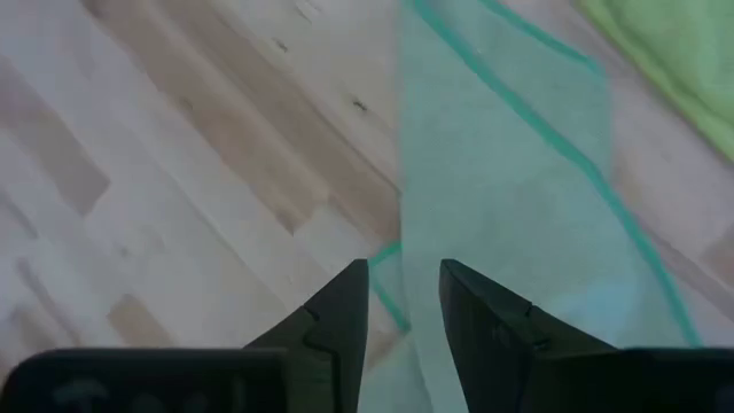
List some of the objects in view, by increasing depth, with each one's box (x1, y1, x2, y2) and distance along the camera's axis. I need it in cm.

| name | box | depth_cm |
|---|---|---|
| lime green cloth | [579, 0, 734, 161] | 20.8 |
| teal cloth | [373, 0, 698, 413] | 24.1 |
| teal cloth | [359, 333, 432, 413] | 26.2 |

